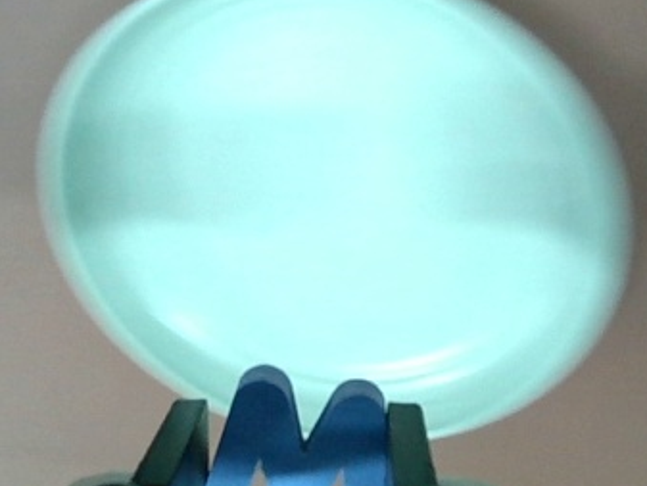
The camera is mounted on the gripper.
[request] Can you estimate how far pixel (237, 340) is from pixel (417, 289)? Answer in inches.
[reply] about 3 inches
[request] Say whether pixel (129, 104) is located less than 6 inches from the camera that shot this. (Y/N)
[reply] N
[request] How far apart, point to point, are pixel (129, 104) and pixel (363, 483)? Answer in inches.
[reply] about 7 inches
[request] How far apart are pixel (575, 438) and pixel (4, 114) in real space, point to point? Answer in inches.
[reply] about 11 inches
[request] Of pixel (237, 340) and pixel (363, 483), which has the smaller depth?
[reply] pixel (363, 483)
